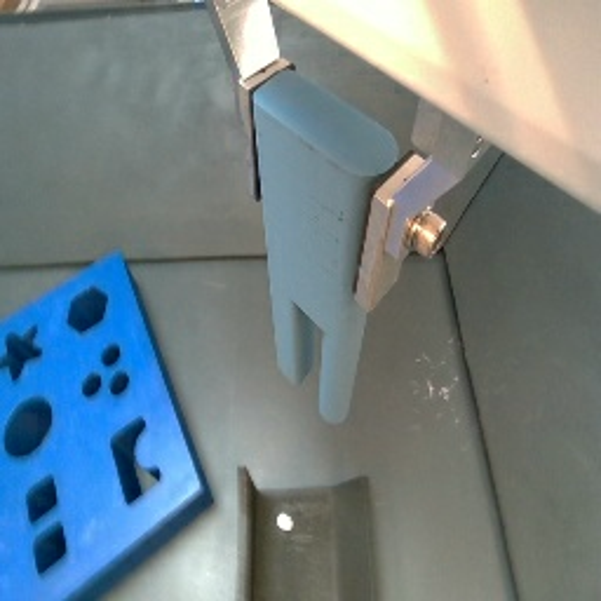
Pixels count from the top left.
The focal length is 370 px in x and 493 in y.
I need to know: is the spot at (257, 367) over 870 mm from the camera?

nope

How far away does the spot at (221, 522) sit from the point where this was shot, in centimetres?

33.9 cm or so.

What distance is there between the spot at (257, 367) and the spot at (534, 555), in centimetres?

About 27.7 cm.

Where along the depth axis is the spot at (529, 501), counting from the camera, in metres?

0.308 m, roughly.

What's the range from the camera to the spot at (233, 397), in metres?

Estimated at 0.387 m.

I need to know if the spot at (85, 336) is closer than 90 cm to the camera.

yep

